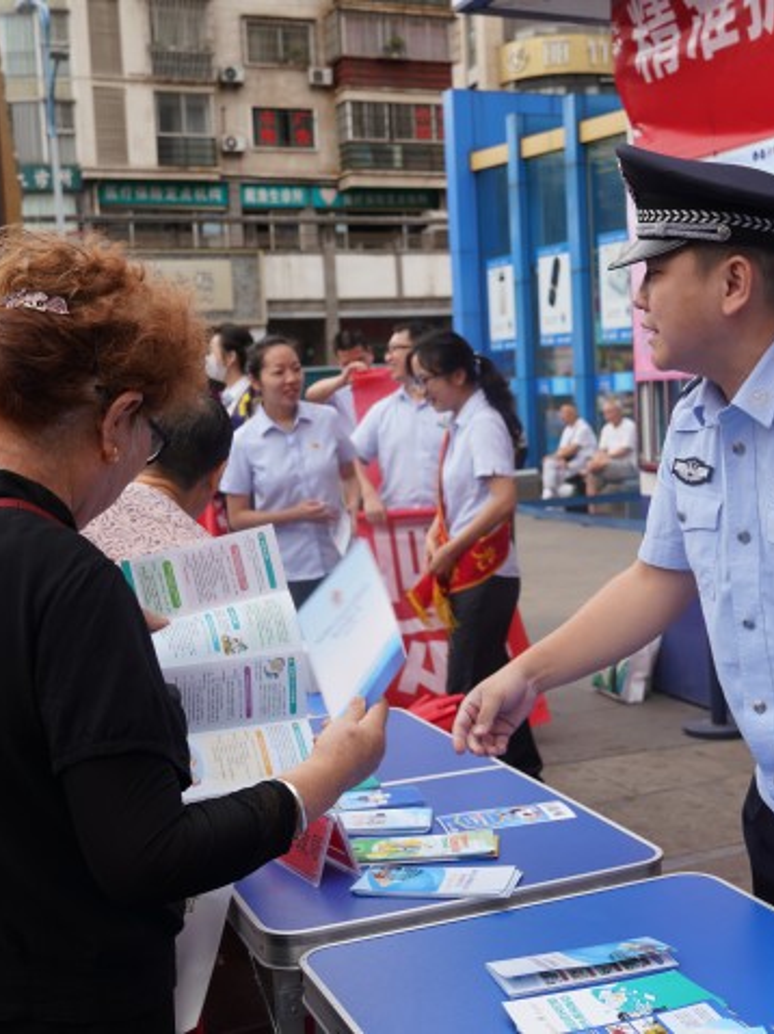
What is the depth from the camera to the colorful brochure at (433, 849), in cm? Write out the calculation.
Opposite edges: (352, 853), (500, 843)
Physical size across the line of sight ≈ 27.2 cm
Size in pixels = √((500 − 352)² + (853 − 843)²) = 148 px
Focal length ≈ 1320 px
Depth = focal length × physical size / size in pixels = 1320 × 27.2 / 148 = 242.6 cm
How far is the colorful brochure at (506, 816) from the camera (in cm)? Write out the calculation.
Opposite edges: (439, 826), (573, 809)
Physical size across the line of sight ≈ 26.8 cm
Size in pixels = √((573 − 439)² + (826 − 809)²) = 135 px
Depth = focal length × physical size / size in pixels = 1320 × 26.8 / 135 = 262.0 cm
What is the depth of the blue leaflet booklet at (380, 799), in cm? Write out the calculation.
Opposite edges: (336, 804), (424, 799)
Physical size across the line of sight ≈ 18.4 cm
Size in pixels = √((424 − 336)² + (804 − 799)²) = 88 px
Depth = focal length × physical size / size in pixels = 1320 × 18.4 / 88 = 276.0 cm
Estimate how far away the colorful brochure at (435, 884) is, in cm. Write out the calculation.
Opposite edges: (352, 883), (519, 881)
Physical size across the line of sight ≈ 28.8 cm
Size in pixels = √((519 − 352)² + (883 − 881)²) = 167 px
Depth = focal length × physical size / size in pixels = 1320 × 28.8 / 167 = 227.6 cm
